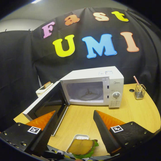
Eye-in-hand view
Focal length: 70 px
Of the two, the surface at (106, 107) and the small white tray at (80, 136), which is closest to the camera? The small white tray at (80, 136).
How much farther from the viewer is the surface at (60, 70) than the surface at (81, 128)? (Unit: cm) Approximately 63.0 cm.
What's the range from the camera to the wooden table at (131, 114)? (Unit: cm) About 30.9 cm.
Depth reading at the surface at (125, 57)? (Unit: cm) The depth is 65.3 cm.
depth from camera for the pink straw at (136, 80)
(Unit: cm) Depth: 43.5 cm.
